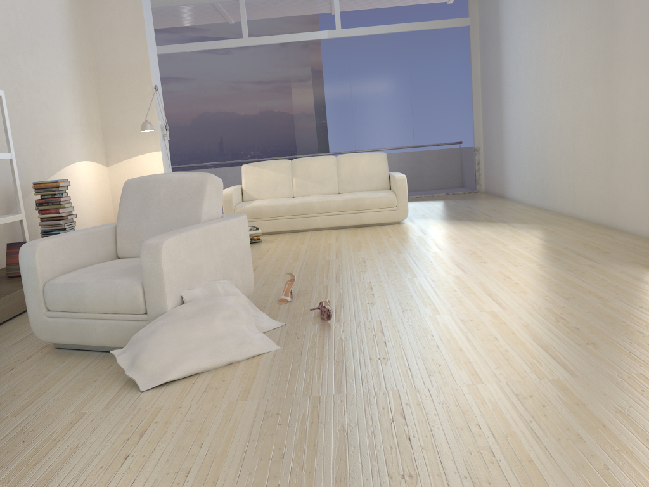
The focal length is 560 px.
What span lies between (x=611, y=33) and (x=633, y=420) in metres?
4.21

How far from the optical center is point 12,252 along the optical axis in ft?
14.1

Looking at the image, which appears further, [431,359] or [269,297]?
[269,297]

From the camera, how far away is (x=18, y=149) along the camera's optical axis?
5.15m

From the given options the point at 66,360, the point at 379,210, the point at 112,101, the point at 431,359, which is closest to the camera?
the point at 431,359

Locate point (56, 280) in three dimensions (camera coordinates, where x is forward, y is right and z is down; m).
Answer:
(2.89, -1.38, 0.19)

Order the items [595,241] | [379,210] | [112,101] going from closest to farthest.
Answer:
[595,241] < [379,210] < [112,101]

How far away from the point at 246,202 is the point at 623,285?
14.8ft

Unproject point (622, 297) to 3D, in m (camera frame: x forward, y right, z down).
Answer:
(3.04, 1.61, 0.29)

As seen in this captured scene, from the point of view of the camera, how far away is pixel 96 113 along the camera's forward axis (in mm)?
6907

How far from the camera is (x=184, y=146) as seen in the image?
14.0m

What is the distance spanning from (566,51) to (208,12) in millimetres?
6483

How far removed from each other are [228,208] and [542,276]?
393cm

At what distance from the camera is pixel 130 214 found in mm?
3345

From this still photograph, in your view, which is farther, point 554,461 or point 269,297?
point 269,297

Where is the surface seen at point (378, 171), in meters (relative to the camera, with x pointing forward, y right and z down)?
(7.05, 0.67, -0.90)

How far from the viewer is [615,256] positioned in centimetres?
401

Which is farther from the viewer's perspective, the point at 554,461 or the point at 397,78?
the point at 397,78

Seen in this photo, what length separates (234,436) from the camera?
1868mm

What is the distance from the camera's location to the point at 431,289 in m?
3.53

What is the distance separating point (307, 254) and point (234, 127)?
34.2 feet

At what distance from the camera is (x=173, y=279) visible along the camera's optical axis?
266 centimetres

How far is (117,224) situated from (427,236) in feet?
10.2
